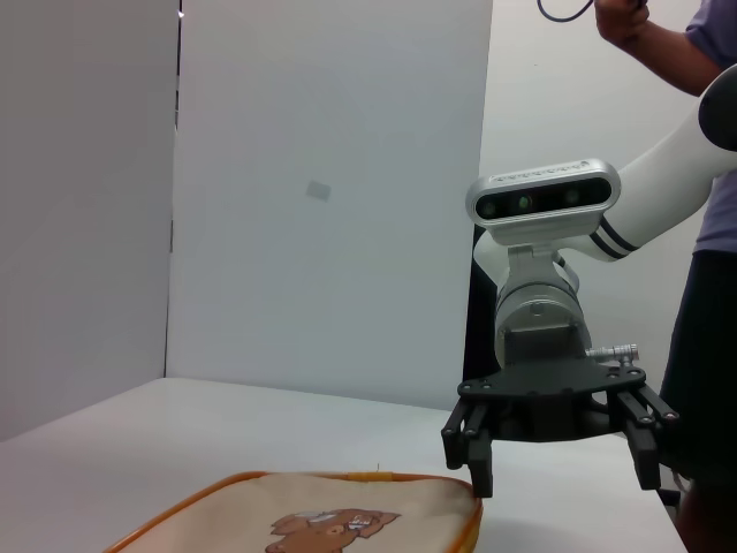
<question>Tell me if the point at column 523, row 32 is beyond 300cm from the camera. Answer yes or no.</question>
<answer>No.</answer>
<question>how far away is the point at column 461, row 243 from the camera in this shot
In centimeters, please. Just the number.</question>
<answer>90.0</answer>
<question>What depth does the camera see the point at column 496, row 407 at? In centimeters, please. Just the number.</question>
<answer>40.8</answer>
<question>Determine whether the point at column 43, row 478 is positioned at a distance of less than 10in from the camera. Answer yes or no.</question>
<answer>No.</answer>
